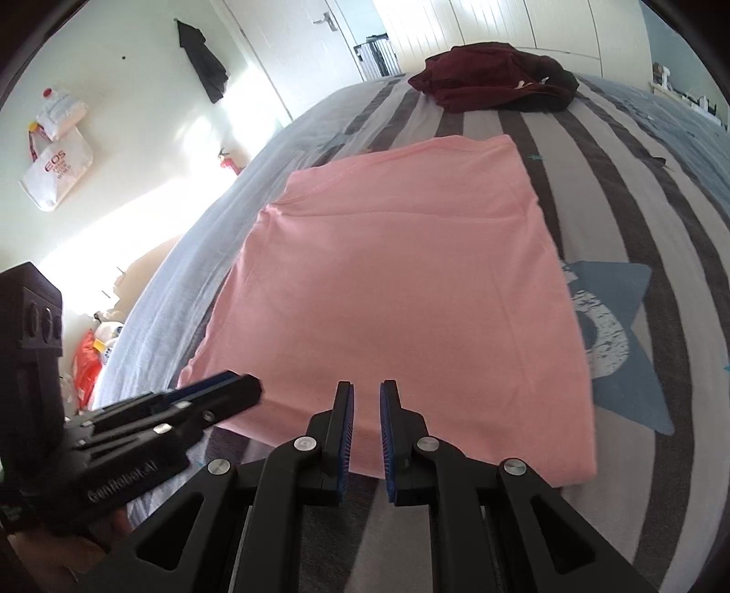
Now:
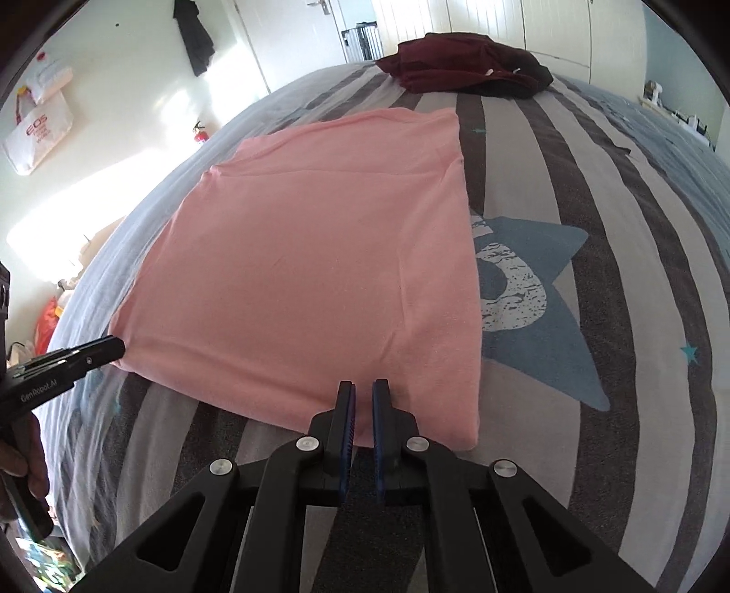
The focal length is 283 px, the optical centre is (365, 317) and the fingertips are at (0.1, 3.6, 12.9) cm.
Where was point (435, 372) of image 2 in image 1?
[558, 422]
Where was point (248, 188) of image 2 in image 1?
[317, 230]
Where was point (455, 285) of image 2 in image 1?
[563, 339]
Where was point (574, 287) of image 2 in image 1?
[647, 329]
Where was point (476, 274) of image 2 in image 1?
[577, 326]
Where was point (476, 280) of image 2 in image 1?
[578, 332]
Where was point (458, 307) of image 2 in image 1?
[569, 360]
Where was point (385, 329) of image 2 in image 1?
[506, 383]
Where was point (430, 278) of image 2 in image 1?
[541, 332]
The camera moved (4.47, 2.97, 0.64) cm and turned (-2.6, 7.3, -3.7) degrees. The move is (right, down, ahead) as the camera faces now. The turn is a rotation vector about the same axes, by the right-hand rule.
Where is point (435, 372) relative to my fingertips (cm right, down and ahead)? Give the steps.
Match in image 1: (558, 422)
Lens distortion: too large to triangulate
Depth by eye: about 11.5 cm
Right of the camera = (x - centre x) * depth / focal length = (435 - 365) * 11.5 / 283 = 2.8 cm
Down from the camera = (y - centre y) * depth / focal length = (372 - 317) * 11.5 / 283 = 2.2 cm
Offset = (right, down, depth) - fingertips = (2.8, 2.2, 11.5) - (0.1, 3.6, 12.9) = (2.7, -1.4, -1.4) cm
Between the fingers? maybe
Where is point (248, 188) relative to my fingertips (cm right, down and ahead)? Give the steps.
Match in image 1: (317, 230)
Lens distortion: too large to triangulate
Depth by eye: about 23.5 cm
Right of the camera: about -11.2 cm
Down from the camera: about -12.4 cm
Offset = (right, down, depth) - fingertips = (-11.2, -12.4, 23.5) - (0.1, 3.6, 12.9) = (-11.3, -16.0, 10.6) cm
Between the fingers? no
